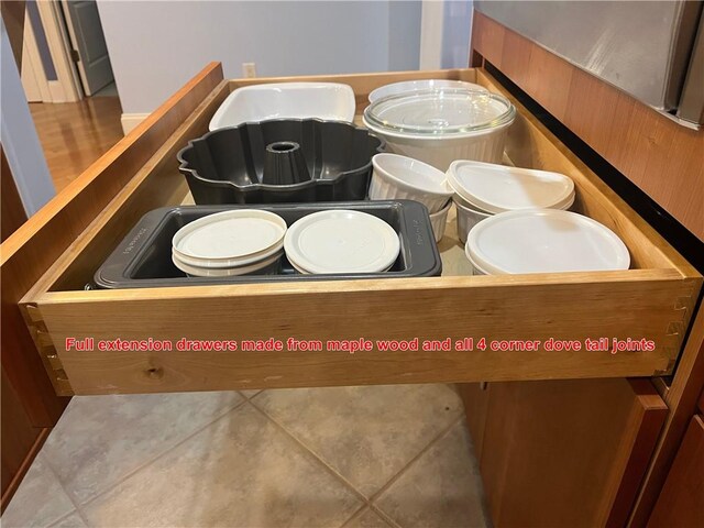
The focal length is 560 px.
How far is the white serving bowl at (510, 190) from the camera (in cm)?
72.9
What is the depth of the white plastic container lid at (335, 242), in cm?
60.9
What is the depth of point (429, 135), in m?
0.839
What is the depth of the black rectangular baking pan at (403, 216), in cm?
61.1
